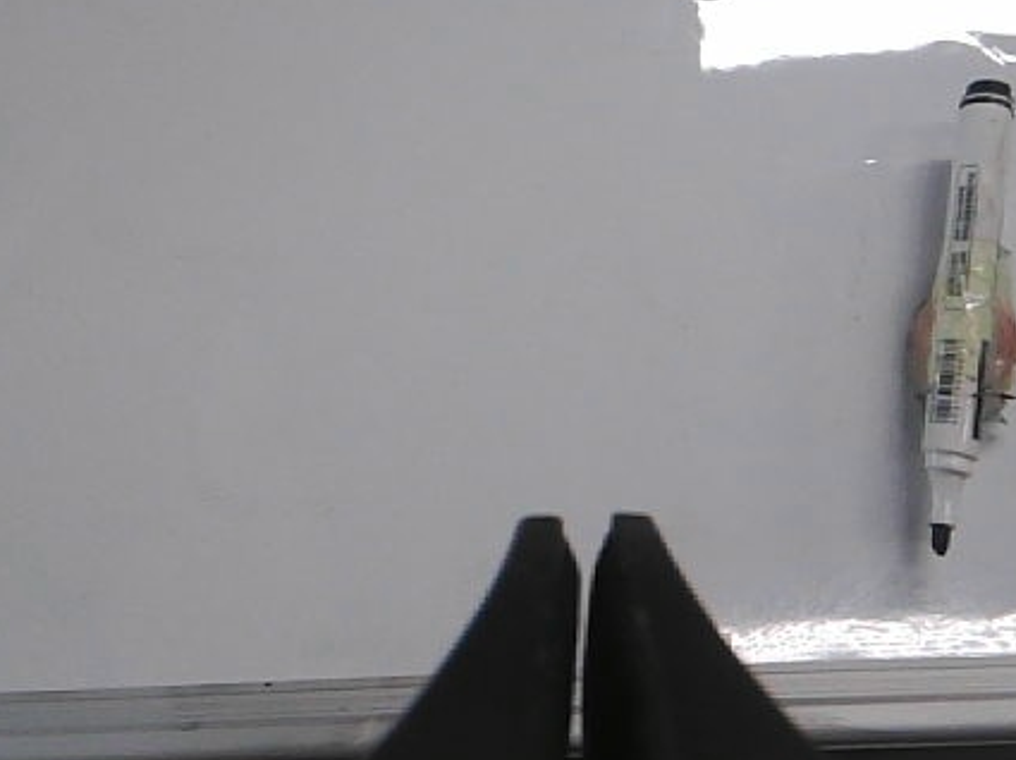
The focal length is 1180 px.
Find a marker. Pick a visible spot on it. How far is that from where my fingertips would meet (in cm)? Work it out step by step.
Where the fingertips would meet: at (580, 600), depth ≈ 11.6 cm
Marker: at (962, 331), depth ≈ 32.4 cm
Forward = object depth − fingertip depth = 32.4 − 11.6 = 20.8 cm
Right of the fingertips ≈ 10.4 cm
Down from the fingertips ≈ -1.5 cm
Total distance = √(forward² + right² + down²) = √(20.8² + 10.4² + (-1.5)²) = 23.3 cm
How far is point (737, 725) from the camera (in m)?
0.08
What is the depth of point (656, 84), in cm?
37.7
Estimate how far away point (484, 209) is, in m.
0.36
